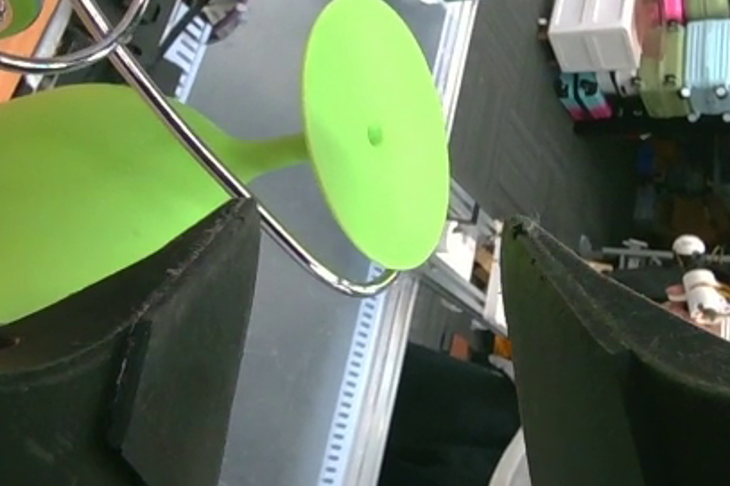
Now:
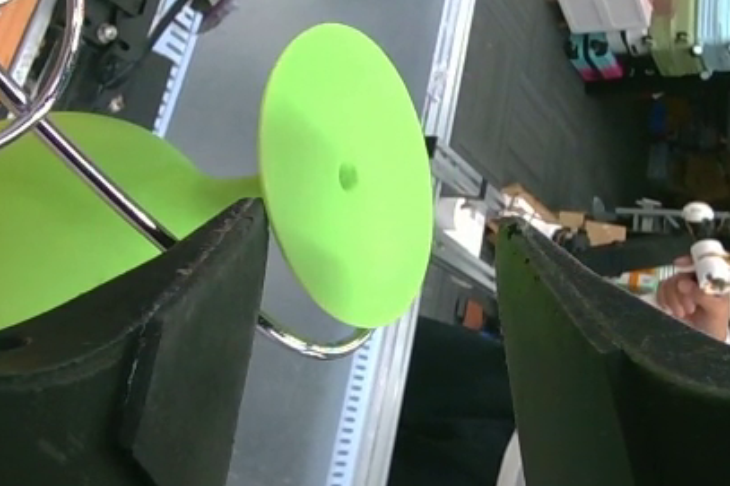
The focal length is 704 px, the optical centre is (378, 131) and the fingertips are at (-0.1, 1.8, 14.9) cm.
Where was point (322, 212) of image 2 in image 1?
[353, 161]
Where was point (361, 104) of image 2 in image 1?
[390, 71]
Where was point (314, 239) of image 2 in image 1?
[349, 181]
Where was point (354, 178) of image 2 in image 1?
[380, 137]
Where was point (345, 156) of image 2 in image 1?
[373, 117]
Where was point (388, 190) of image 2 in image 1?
[411, 151]
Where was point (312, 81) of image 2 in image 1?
[347, 44]
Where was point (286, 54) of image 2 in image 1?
[322, 16]
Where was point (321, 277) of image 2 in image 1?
[355, 215]
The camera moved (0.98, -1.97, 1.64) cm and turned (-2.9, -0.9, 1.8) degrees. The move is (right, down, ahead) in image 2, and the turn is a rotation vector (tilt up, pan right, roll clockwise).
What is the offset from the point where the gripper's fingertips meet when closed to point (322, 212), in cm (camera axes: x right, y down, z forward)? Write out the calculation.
Match in image 1: (353, 161)
Lens distortion: small
Corrected for the turn = (353, 161) rotated by (2.9, 0.9, -1.8) degrees = (364, 126)
Shift in y = 126 - 212 = -86 px
Pixels from centre = 126 - 131 = -5 px
Depth = (focal length * move down - pixels from centre * move ahead) / shift = (704 * (-1.97) - (-5) * 1.64) / (-86) = (-1386.88 - (-8.2)) / (-86) = -1378.68 / (-86) = 16.0 cm
Right of the camera = (x - centre x) * depth / focal length = (322 - 378) * 16.0 / 704 = -1.3 cm
Down from the camera = (y - centre y) * depth / focal length = (212 - 131) * 16.0 / 704 = 1.8 cm
Offset = (right, down, depth) - fingertips = (-1.3, 1.8, 16.0) - (-0.1, 1.8, 14.9) = (-1.2, 0.0, 1.1) cm
Is that point where the fingertips would close? maybe
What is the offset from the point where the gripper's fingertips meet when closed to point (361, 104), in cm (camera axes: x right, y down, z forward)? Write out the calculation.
Match in image 1: (390, 71)
Lens distortion: small
Corrected for the turn = (390, 71) rotated by (2.9, 0.9, -1.8) degrees = (399, 34)
Shift in y = 34 - 104 = -70 px
Pixels from centre = 34 - 131 = -97 px
Depth = (focal length * move down - pixels from centre * move ahead) / shift = (704 * (-1.97) - (-97) * 1.64) / (-70) = (-1386.88 - (-159.08)) / (-70) = -1227.8 / (-70) = 17.5 cm
Right of the camera = (x - centre x) * depth / focal length = (361 - 378) * 17.5 / 704 = -0.4 cm
Down from the camera = (y - centre y) * depth / focal length = (104 - 131) * 17.5 / 704 = -0.7 cm
Offset = (right, down, depth) - fingertips = (-0.4, -0.7, 17.5) - (-0.1, 1.8, 14.9) = (-0.3, -2.5, 2.6) cm
Is that point where the fingertips would close? no
